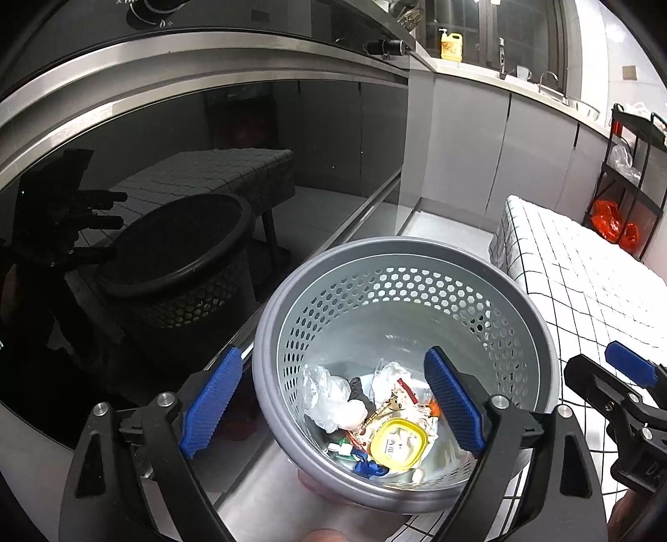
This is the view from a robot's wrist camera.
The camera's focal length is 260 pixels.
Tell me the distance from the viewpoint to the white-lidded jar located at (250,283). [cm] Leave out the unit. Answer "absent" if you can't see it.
absent
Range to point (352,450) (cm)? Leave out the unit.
30.0
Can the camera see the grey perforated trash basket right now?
Yep.
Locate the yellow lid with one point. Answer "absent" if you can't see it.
(398,444)
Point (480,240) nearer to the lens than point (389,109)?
Nope.
